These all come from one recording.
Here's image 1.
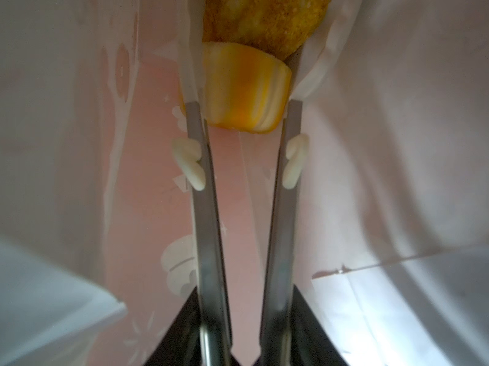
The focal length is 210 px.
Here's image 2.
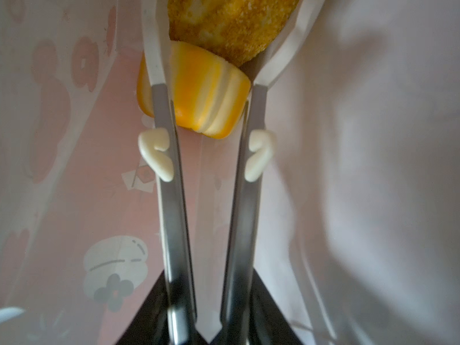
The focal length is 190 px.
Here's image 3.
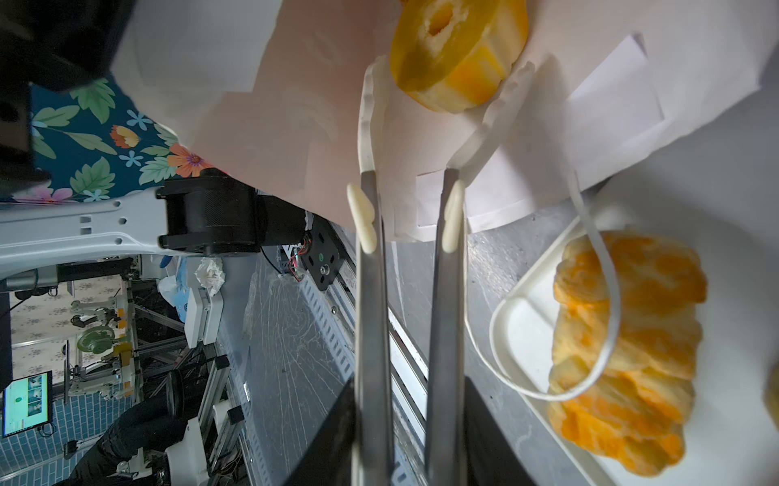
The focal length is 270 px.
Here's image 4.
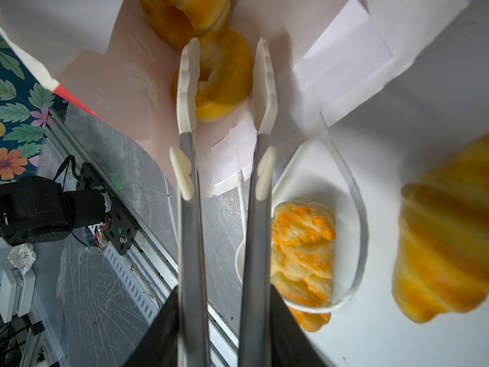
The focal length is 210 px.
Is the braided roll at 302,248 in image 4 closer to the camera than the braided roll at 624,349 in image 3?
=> no
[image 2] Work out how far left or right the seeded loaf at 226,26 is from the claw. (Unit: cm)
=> right by 1.6 cm
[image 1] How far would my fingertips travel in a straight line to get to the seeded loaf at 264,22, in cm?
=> 14.4 cm
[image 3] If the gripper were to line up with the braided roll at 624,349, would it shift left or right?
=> right
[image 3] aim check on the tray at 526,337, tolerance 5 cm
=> no
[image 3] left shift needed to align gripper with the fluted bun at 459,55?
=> no
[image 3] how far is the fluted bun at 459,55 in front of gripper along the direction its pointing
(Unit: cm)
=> 10.4 cm
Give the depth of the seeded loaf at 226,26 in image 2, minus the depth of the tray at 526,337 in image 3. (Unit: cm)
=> -6.1 cm
